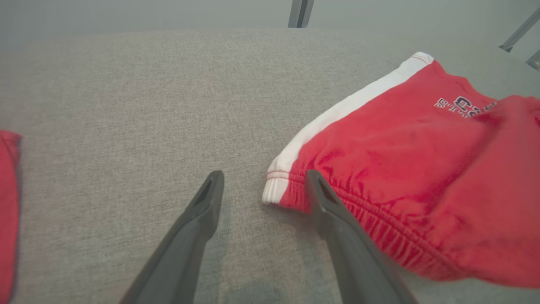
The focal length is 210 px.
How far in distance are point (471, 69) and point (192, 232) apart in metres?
0.44

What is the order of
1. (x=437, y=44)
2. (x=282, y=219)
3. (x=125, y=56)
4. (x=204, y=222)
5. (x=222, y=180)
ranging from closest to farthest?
(x=204, y=222) → (x=222, y=180) → (x=282, y=219) → (x=125, y=56) → (x=437, y=44)

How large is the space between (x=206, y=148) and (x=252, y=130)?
40mm

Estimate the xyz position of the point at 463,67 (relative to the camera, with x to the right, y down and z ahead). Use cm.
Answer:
(29.3, -14.2, 30.2)

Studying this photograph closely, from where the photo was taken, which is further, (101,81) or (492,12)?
(492,12)

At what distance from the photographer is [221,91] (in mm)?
192

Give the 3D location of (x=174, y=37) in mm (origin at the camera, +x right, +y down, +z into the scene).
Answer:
(-121, -156, 256)

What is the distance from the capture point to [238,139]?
6.37 inches

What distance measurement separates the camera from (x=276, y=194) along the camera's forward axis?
0.12m

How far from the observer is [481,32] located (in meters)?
0.77

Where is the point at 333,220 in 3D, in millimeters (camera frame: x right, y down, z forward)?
(23, 22, 76)

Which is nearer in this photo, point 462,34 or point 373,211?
point 373,211

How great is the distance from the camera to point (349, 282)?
6.1 cm

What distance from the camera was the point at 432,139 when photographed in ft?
0.45

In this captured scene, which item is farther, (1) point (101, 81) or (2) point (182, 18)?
(2) point (182, 18)

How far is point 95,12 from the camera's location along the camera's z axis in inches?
17.16

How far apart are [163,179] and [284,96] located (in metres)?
0.13

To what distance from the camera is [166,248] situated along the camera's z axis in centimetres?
6.4

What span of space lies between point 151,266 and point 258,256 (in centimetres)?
7.1

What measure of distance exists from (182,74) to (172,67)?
1.7 centimetres

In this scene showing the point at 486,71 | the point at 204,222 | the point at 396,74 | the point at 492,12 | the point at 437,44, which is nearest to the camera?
the point at 204,222

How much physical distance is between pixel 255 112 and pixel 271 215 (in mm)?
92

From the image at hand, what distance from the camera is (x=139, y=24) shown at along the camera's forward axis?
48.3 cm
